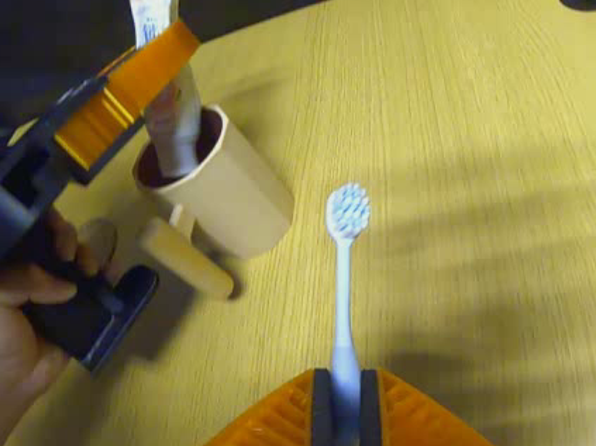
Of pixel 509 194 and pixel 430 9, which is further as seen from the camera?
pixel 430 9

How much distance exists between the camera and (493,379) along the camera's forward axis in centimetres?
21.1

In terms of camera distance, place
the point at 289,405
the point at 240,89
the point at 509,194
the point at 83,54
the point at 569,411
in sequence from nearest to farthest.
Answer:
the point at 289,405, the point at 569,411, the point at 509,194, the point at 240,89, the point at 83,54

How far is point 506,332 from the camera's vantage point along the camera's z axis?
0.725 ft

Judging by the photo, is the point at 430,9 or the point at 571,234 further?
the point at 430,9

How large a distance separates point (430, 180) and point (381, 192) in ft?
0.12

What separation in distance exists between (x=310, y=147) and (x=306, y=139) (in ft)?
0.04

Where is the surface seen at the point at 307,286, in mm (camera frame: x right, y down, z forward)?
(6, 48, 297)

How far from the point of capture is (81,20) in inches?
19.03

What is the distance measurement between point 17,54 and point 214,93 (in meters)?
0.34

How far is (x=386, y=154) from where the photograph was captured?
0.33 metres

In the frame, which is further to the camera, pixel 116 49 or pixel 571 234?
pixel 116 49

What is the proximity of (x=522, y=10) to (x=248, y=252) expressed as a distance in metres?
0.35

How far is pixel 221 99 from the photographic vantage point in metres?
0.47

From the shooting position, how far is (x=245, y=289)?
31.9 cm

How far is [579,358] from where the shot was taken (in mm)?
194

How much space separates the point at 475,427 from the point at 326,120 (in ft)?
0.95

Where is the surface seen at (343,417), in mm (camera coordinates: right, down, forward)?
(12, 68, 127)

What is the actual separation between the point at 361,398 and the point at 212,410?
0.19 m

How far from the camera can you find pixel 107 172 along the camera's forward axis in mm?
501

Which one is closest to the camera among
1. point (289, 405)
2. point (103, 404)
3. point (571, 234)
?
point (289, 405)

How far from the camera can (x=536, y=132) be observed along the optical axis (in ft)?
0.90

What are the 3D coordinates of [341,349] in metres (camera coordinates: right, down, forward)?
(0.014, 0.049, 0.146)
